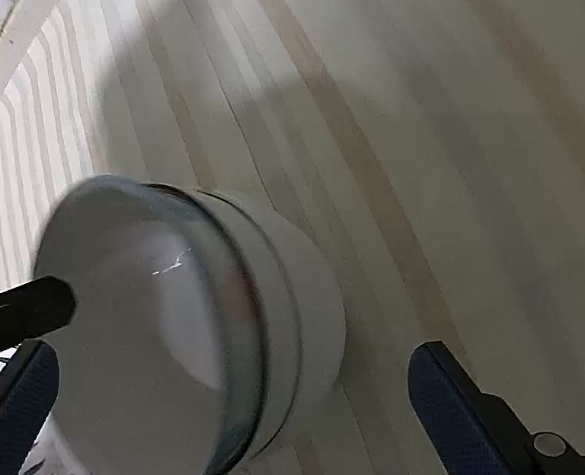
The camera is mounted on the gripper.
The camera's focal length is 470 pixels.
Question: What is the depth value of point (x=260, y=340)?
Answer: Roughly 13.2 cm.

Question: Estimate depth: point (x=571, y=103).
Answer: Looks like 14.2 cm.

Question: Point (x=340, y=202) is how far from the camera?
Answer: I'd estimate 20.1 cm.

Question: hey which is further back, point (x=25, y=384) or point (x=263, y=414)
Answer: Point (x=263, y=414) is more distant.

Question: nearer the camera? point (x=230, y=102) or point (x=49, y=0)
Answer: That would be point (x=230, y=102).

